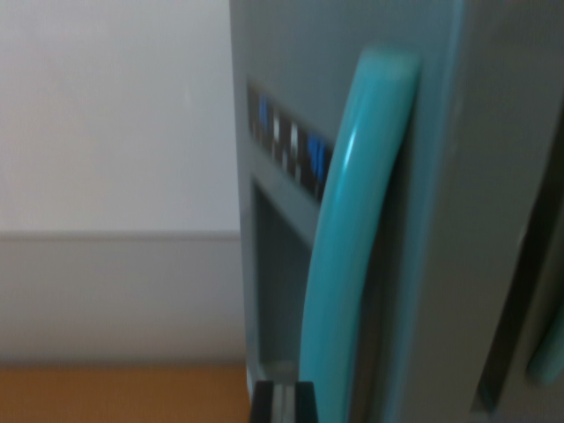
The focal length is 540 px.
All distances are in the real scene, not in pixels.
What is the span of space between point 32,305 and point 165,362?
170mm

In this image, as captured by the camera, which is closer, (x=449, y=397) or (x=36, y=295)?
(x=449, y=397)

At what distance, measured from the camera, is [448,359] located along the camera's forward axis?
20.5 cm

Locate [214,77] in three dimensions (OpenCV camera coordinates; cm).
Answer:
(-6.6, -12.8, 49.7)

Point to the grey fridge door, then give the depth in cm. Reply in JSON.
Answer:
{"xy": [304, 57], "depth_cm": 21.1}

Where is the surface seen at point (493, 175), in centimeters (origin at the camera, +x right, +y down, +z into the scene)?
(6.3, -1.3, 16.3)

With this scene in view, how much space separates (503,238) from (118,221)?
464 millimetres

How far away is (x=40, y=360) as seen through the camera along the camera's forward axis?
66.2 centimetres

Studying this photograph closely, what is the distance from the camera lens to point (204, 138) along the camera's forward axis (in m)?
0.53

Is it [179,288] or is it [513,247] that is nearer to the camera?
[513,247]

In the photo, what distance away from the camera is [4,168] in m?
0.53

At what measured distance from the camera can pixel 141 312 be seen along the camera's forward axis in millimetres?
635

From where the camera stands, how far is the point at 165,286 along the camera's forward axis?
61.8cm

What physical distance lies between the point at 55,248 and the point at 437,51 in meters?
0.53

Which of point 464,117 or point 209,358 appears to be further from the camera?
point 209,358

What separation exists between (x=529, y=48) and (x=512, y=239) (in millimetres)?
65

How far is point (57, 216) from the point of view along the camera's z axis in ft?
1.85

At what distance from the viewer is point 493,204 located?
0.555 ft
